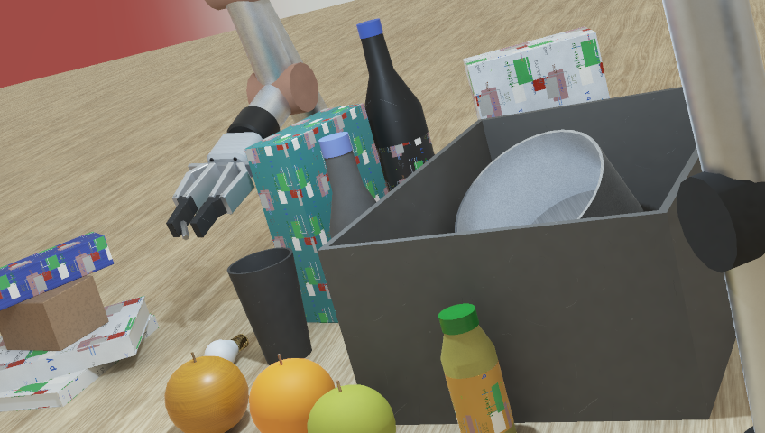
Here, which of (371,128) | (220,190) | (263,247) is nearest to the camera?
(220,190)

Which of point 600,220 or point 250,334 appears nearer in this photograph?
point 600,220

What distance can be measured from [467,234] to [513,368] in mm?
119

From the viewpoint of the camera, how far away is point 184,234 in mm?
1229

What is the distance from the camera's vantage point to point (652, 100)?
117.1 centimetres

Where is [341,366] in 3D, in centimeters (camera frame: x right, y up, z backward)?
(-4.2, -15.4, -112.7)

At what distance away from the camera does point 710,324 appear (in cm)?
87.6

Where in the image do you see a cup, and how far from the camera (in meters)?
[272,302], 1.144 meters

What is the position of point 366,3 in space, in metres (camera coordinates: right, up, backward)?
(-0.078, 1.057, -5.436)

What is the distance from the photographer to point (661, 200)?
3.957 feet

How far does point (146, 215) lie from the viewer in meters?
2.077

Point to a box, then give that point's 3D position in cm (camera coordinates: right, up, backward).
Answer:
[54, 317], at (-38.0, -11.7, -127.1)

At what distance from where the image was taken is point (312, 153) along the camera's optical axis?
1230 mm

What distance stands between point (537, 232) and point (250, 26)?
64.6 cm

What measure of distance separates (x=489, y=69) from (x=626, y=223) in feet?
1.996

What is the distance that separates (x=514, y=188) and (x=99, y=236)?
51.1 cm

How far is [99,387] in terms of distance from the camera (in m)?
1.257

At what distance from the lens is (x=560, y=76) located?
1390 mm
